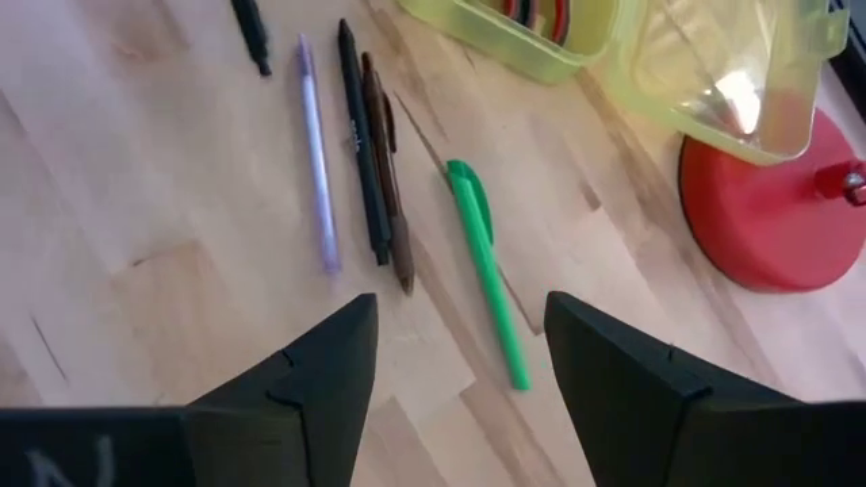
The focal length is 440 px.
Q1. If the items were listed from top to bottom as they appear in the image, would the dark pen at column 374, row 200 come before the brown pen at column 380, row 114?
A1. no

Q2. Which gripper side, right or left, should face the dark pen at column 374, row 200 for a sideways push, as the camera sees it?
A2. left

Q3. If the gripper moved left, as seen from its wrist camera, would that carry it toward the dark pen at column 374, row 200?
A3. yes

